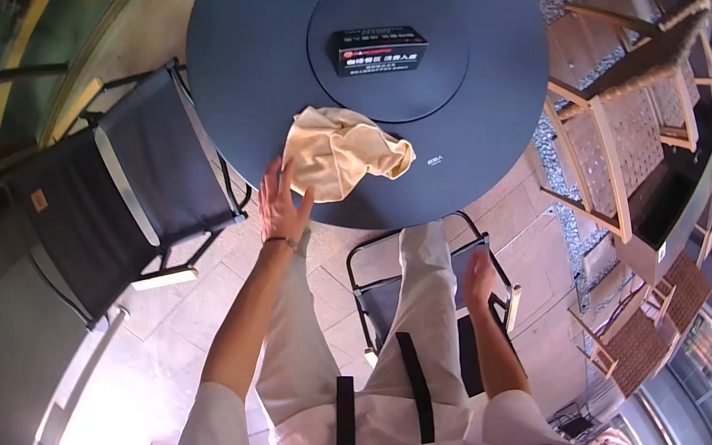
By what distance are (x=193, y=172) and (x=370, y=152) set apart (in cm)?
49.1

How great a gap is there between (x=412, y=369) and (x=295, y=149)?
1.544ft

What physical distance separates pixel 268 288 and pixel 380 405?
0.912ft

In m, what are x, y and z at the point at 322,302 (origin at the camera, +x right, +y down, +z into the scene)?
(-0.149, 0.359, 1.283)

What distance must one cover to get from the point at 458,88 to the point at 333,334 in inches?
46.46

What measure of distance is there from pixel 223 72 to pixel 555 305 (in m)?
2.249

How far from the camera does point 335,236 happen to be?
1166 mm

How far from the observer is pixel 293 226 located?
0.491 meters

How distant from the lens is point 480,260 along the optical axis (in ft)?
2.006

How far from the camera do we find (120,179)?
661 millimetres

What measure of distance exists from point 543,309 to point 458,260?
125.2cm

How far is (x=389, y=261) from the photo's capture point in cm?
120.4

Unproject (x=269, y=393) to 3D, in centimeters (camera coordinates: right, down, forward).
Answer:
(-15.3, 30.5, 44.4)

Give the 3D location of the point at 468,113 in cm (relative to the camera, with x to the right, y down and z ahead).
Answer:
(23.4, -22.7, 55.2)

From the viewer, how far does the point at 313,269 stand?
1.231 m

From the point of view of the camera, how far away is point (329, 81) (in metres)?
0.506

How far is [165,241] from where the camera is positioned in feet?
2.577

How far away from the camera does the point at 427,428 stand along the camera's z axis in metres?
0.404
